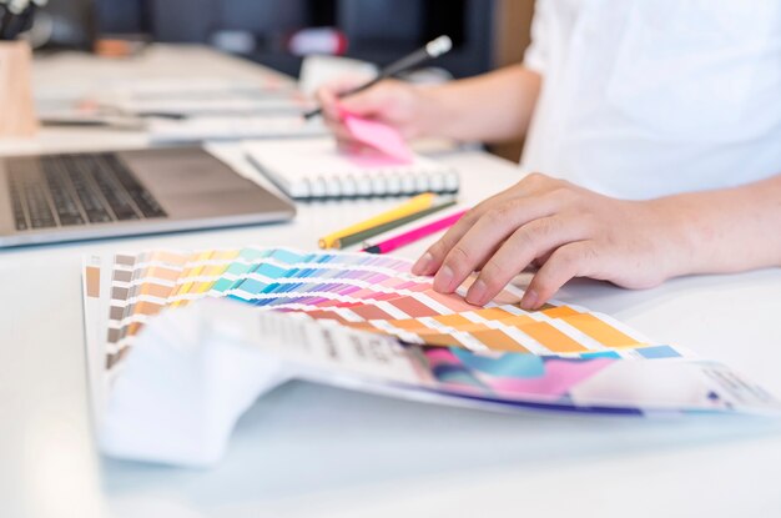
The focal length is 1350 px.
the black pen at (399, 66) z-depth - 41 inches
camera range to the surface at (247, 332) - 23 inches
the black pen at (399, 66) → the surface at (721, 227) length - 14 inches
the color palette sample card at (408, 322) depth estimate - 27 inches
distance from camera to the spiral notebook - 38 inches
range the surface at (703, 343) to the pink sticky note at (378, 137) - 15 inches
